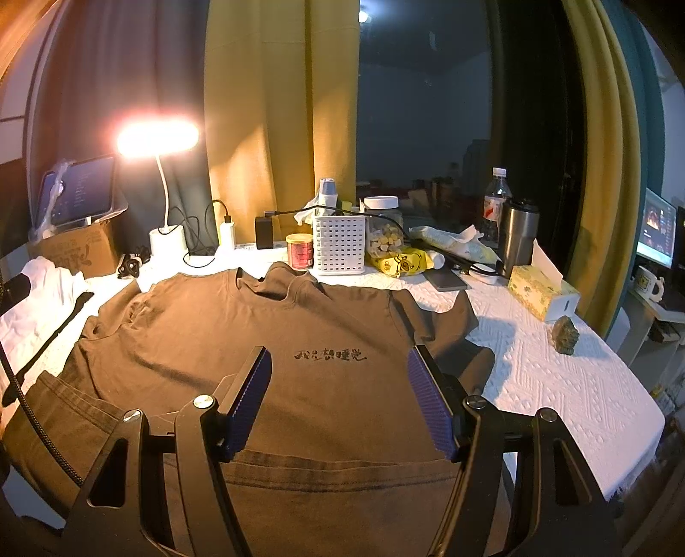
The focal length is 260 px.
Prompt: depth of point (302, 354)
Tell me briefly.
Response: The scene depth at point (302, 354) is 0.30 m.

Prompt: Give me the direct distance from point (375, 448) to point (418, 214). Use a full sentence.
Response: Measured point to point, point (375, 448) and point (418, 214) are 0.74 m apart.

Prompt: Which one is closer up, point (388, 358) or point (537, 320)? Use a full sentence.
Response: Between point (388, 358) and point (537, 320), the lens is nearest to point (388, 358).

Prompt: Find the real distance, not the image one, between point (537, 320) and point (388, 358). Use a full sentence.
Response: The segment joining point (537, 320) and point (388, 358) has a length of 0.27 m.

